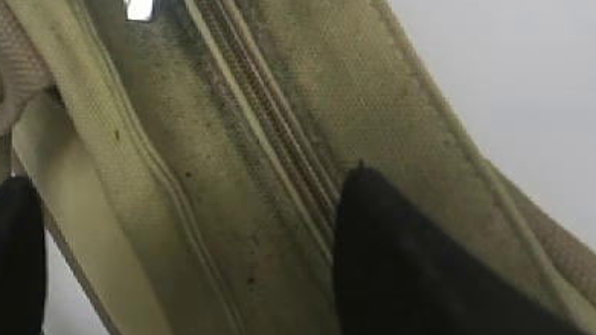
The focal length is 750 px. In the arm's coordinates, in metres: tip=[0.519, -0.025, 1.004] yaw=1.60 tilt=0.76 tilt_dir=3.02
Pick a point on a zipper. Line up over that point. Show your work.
Zipper: pixel (243, 78)
Going straight down, the gripper lands at: (157, 265)
Error right in the picture ≈ 0.020 m
Error up in the picture ≈ 0.044 m
Picture right, in the arm's axes = (cos(yaw), sin(yaw)) = (cos(1.60), sin(1.60)) = (-0.029, 1.000)
Picture up, in the arm's axes = (-sin(yaw), cos(yaw)) = (-1.000, -0.029)
Move = error right * picture right + error up * picture up = 0.020 * (-0.029, 1.000) + 0.044 * (-1.000, -0.029) = (-0.045, 0.019) m
Goal = tip + move = (0.519, -0.025) + (-0.045, 0.019) = (0.474, -0.006) m
Length of the move = sqrt((-0.045)^2 + 0.019^2) = 0.049 m
Lined up to begin with (within 0.02 m)? 0.049 >= 0.02, so no
